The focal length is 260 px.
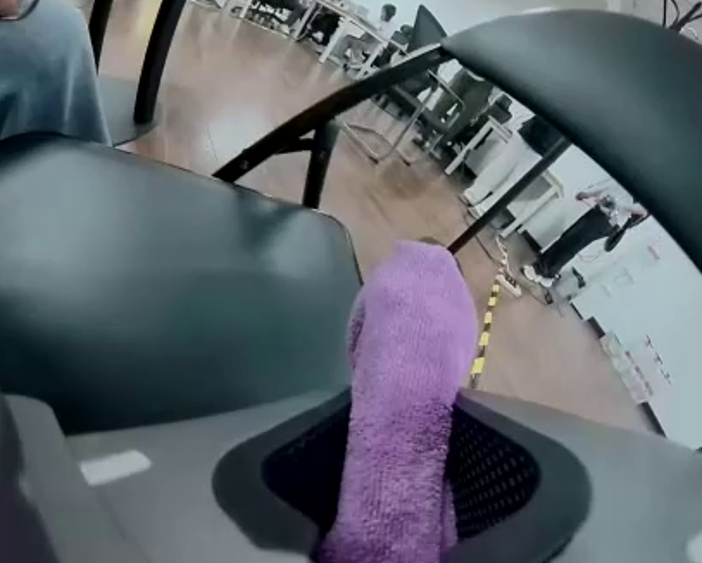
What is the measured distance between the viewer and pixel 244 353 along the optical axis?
165 mm

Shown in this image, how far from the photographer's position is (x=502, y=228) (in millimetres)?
2321

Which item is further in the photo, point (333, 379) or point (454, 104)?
point (454, 104)

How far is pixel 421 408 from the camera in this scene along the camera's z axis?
0.256ft

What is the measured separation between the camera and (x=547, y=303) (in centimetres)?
179.8

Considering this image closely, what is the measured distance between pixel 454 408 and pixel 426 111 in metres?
1.683

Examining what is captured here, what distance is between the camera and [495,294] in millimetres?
1340

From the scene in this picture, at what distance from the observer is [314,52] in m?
3.143

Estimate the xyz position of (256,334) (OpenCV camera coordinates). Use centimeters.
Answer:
(-6.4, 3.6, 17.7)

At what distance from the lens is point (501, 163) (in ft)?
6.104

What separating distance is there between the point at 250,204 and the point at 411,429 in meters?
0.235

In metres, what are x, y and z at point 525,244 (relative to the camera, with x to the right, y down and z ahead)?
(1.970, -0.405, 2.514)

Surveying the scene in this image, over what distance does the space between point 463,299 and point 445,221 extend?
167.3cm

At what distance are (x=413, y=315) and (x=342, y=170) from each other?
135.8cm

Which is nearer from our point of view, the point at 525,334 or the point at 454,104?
the point at 525,334

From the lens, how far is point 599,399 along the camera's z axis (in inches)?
51.24

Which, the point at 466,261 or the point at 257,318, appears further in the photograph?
the point at 466,261

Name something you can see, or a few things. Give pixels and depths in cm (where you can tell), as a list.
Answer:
- rolled cloth [409,408]: 7.8 cm
- seat [118,273]
